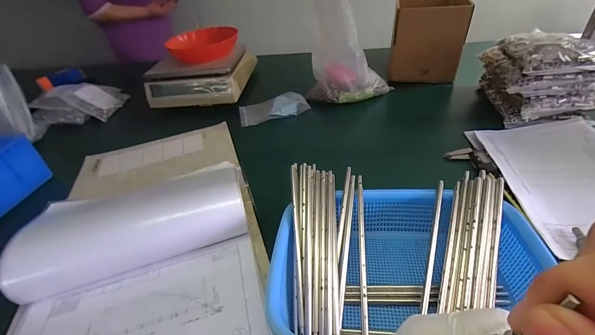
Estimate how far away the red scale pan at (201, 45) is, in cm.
87.2
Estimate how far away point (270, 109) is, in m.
0.77
